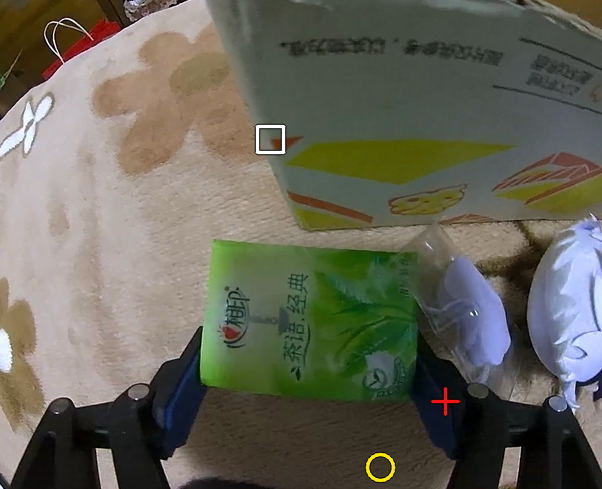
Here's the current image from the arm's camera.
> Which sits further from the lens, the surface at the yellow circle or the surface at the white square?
It would be the surface at the yellow circle.
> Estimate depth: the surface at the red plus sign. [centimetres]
It's 6.7 cm away.
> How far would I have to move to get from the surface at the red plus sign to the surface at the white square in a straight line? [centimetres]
Estimated: 8.1 cm.
